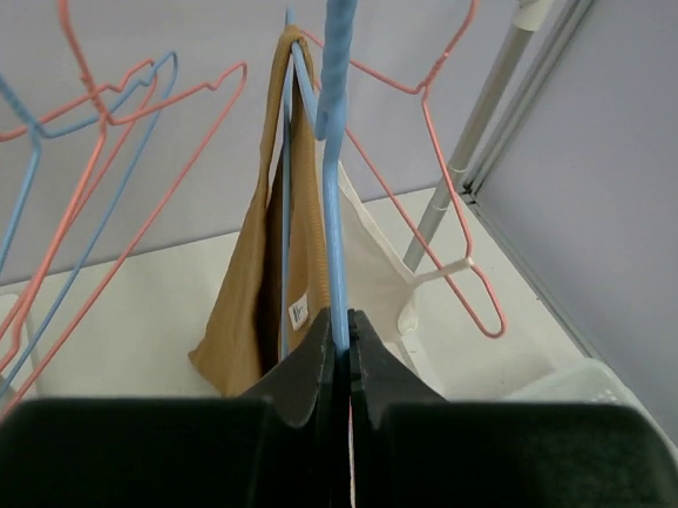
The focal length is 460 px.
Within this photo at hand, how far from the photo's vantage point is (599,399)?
654 millimetres

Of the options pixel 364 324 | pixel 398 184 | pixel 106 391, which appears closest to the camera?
pixel 364 324

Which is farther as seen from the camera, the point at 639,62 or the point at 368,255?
the point at 639,62

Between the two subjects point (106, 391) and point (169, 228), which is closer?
point (106, 391)

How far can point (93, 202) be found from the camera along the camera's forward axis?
61.2cm

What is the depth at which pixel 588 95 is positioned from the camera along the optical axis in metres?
0.740

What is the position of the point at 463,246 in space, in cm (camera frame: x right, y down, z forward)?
(24.2, -1.3, 87.7)

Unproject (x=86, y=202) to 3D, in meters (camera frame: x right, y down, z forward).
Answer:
(-0.332, -0.068, 0.607)

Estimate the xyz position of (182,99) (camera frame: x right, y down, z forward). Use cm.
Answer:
(-18.6, -18.4, 55.0)

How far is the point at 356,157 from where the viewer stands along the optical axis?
78.5 cm

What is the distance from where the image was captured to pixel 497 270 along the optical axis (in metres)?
0.860

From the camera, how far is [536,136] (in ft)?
2.779

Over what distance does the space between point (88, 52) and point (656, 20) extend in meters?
0.726

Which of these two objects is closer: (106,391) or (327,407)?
(327,407)

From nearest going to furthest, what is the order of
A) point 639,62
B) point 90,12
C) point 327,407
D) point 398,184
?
point 327,407, point 90,12, point 639,62, point 398,184

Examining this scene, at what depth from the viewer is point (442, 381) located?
2.261 feet

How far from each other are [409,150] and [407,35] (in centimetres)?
24.1

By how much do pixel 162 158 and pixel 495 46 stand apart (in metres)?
0.535

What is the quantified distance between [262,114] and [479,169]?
54.4 cm

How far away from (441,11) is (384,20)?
3.61 inches

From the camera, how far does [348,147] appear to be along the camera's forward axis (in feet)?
2.487

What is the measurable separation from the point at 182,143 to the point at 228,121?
6.6cm

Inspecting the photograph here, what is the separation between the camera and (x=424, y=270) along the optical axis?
82.0cm
